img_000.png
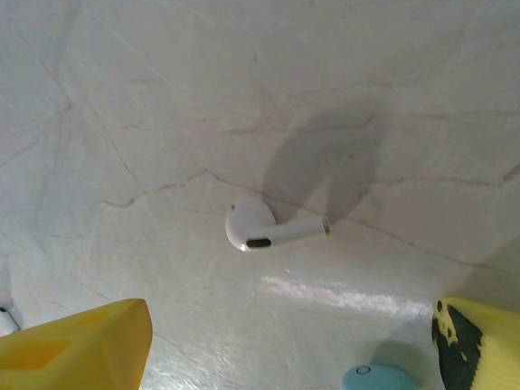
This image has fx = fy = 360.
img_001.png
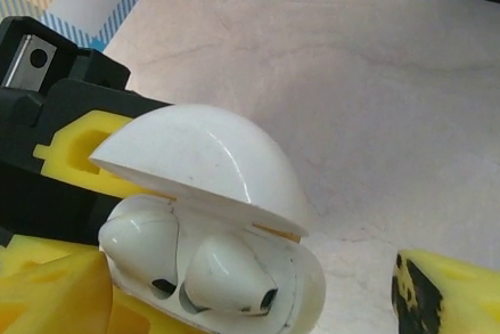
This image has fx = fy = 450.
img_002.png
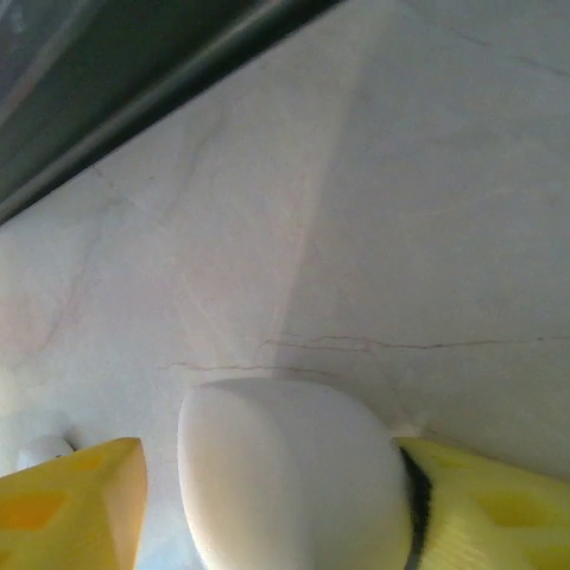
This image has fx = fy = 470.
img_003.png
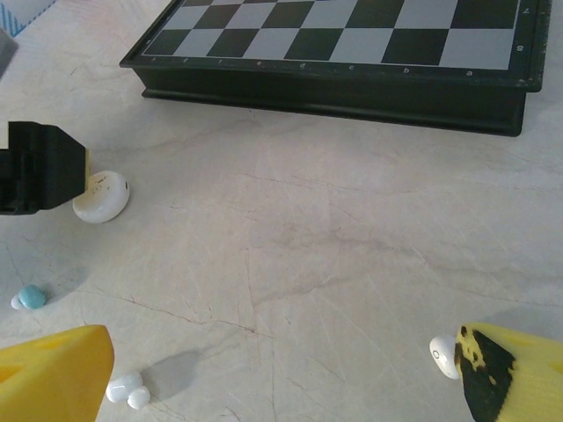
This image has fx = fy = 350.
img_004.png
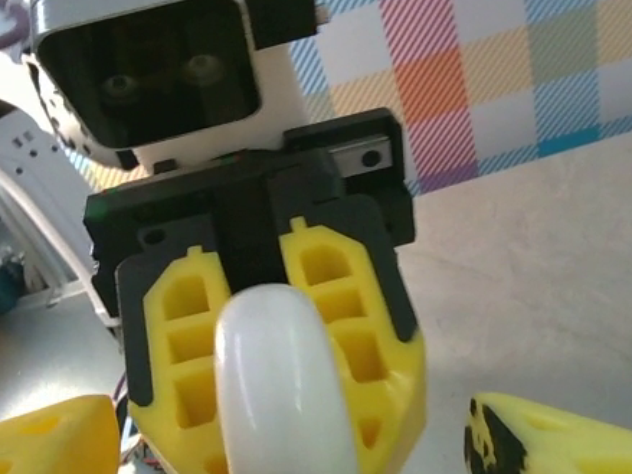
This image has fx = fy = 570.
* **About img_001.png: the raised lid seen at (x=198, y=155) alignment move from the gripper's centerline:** 0.9cm left; 3.1cm up
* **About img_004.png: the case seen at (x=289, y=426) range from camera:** 8.3cm
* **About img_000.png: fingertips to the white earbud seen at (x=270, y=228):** 2.5cm
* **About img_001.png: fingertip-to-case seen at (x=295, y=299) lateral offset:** 0.7cm right
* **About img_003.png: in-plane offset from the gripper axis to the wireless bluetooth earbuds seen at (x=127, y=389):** 9.7cm left; 12.5cm down
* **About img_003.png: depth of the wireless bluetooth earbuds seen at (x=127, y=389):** 21.8cm
